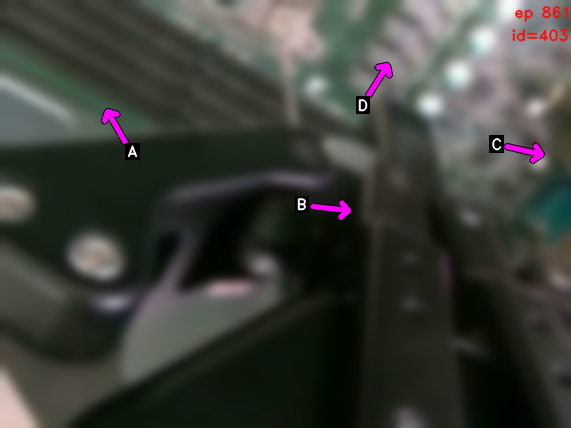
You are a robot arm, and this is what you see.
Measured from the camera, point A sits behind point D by 32 mm.
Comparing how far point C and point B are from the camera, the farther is point C.
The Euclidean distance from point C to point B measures 123 mm.
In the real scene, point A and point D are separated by 104 mm, point to point.
